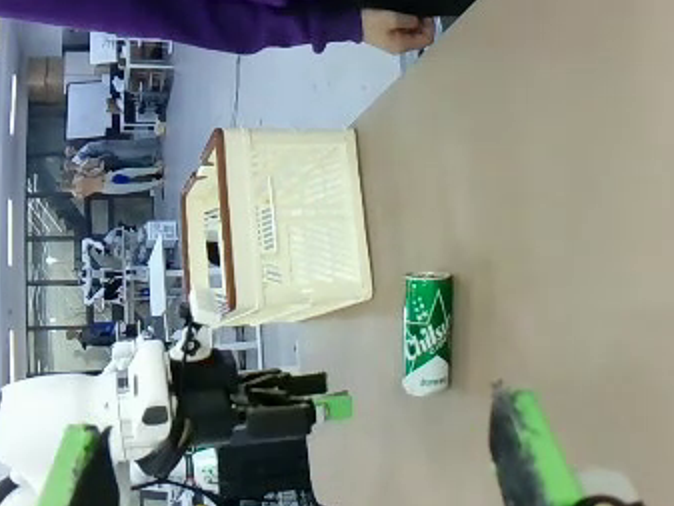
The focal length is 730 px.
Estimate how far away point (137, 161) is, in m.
4.920
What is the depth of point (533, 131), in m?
0.586
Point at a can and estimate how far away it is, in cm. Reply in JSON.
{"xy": [427, 331], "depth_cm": 71.1}
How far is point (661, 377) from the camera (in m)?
0.448
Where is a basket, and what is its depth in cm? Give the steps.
Pixel: (291, 229)
Edges: (262, 130), (284, 323)
Apparent size = √((284 − 262)² + (323 − 130)²) = 194 px
Physical size ≈ 23.5 cm
Distance = focal length × physical size ÷ apparent size = 730 × 23.5 ÷ 194 = 88.4 cm
